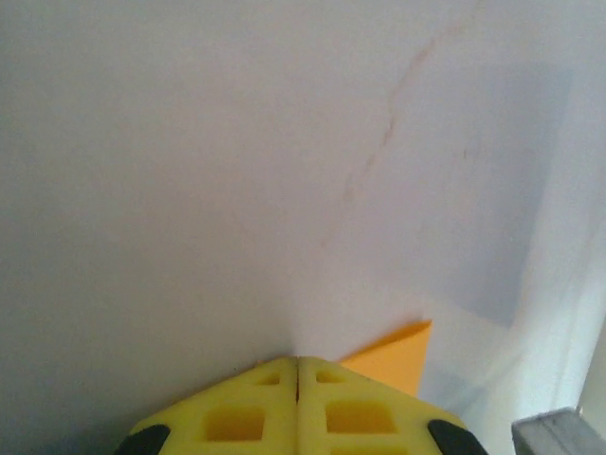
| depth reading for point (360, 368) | 113 millimetres. |
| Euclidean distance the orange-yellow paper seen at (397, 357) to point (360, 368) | 19 millimetres. |
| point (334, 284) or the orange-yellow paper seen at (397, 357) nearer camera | Point (334, 284). |
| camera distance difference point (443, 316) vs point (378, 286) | 39 millimetres. |
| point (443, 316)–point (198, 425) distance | 109 millimetres. |
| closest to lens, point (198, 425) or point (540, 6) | Point (198, 425). |
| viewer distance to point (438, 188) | 121 millimetres. |
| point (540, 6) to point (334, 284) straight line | 122 millimetres. |
